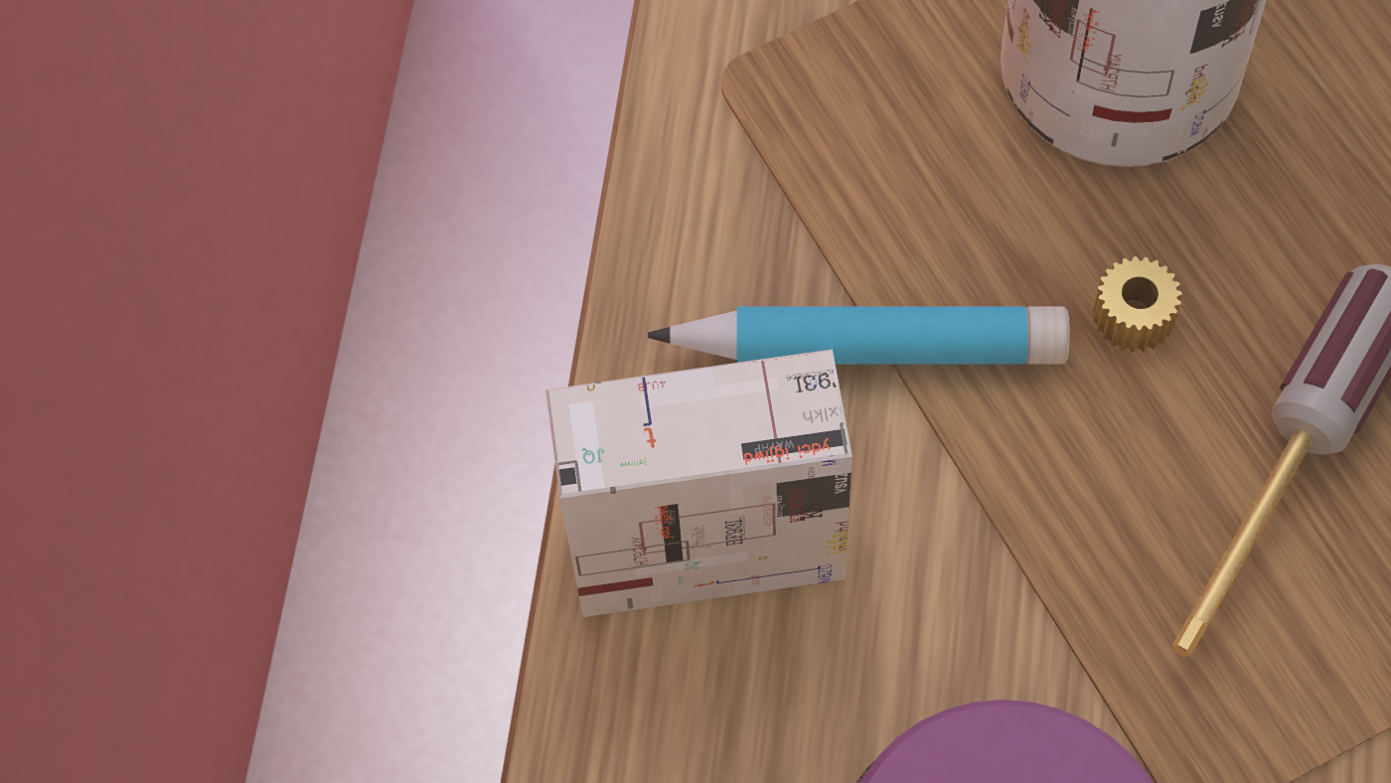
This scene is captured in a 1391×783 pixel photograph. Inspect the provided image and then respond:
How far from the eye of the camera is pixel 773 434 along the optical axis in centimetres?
65.3

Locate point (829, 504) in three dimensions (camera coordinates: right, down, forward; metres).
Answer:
(0.035, 0.030, 0.676)

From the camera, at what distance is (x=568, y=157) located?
4.979 feet

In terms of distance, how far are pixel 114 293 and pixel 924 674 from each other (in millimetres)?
467

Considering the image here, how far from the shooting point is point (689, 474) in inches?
25.56

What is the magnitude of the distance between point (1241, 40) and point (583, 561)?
242 mm

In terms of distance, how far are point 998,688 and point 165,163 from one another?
52.9cm

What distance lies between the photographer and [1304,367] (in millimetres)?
729

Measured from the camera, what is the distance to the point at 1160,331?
29.48 inches

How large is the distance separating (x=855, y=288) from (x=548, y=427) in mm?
690

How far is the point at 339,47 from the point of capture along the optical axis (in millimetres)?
1391

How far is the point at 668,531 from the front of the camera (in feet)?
2.222

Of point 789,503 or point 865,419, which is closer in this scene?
point 789,503

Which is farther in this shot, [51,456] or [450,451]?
[450,451]

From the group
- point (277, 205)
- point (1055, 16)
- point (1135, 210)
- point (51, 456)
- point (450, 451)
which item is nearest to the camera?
point (1055, 16)

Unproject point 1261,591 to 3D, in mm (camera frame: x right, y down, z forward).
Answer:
(159, 56, 720)

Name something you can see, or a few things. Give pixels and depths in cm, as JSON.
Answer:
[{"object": "screwdriver", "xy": [1313, 412], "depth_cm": 71.8}, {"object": "marker", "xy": [882, 334], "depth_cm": 74.1}]

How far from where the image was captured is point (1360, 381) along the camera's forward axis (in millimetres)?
722
